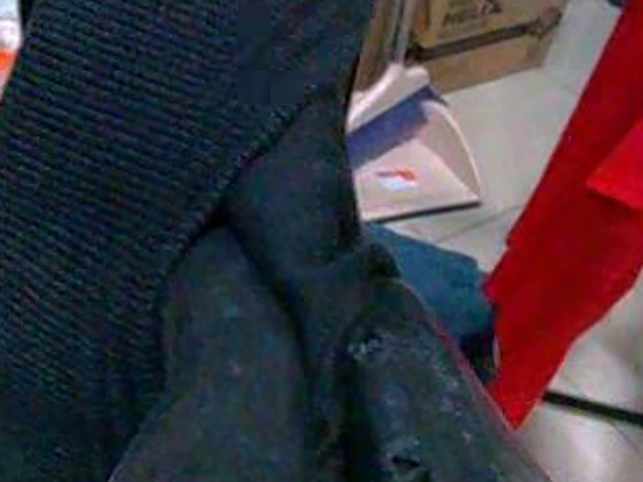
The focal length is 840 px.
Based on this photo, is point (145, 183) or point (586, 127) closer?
point (145, 183)

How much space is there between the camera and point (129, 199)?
3.55 inches

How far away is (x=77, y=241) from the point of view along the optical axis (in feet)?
0.298

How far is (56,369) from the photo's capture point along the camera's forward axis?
9.4 cm

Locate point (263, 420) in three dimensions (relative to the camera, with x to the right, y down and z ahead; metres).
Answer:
(-0.005, 0.014, 0.063)

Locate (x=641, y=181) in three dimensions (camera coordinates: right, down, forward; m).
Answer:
(0.203, -0.039, 0.551)

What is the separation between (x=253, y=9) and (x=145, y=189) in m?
0.026

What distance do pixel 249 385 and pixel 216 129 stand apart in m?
0.036

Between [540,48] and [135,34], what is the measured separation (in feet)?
4.891

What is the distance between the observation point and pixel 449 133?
127.6 centimetres

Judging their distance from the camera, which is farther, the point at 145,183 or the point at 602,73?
the point at 602,73

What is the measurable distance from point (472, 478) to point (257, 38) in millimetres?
57

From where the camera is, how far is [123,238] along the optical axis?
0.090m

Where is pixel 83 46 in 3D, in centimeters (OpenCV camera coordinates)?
(-2.7, -2.2, 9.0)

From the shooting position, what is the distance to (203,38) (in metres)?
0.093

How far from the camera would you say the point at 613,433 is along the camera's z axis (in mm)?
1038

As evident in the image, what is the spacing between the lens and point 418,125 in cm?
129.4

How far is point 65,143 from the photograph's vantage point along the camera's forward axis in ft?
0.296
